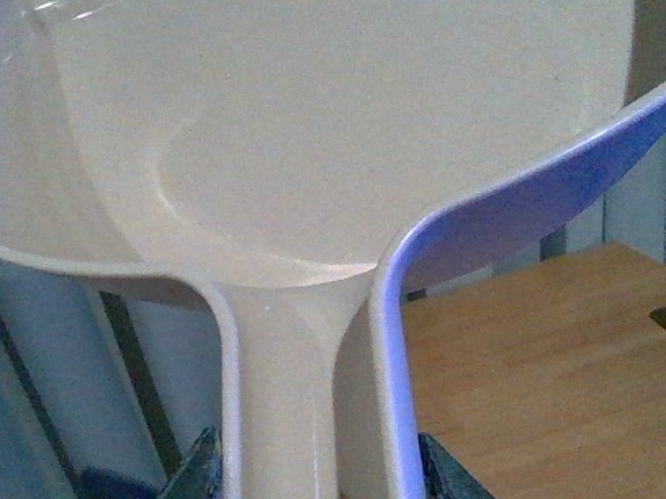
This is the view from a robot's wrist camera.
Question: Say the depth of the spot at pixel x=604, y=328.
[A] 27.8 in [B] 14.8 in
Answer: [A]

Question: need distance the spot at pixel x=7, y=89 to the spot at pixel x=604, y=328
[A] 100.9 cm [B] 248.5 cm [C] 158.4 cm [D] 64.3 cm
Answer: [D]

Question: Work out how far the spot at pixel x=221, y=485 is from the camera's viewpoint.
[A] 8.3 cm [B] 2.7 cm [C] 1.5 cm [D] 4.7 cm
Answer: [A]

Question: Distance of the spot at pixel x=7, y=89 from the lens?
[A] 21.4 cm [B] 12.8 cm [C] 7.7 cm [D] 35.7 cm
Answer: [A]

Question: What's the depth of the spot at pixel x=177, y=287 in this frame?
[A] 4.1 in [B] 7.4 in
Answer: [A]

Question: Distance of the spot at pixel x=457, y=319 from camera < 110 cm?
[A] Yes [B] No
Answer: [A]

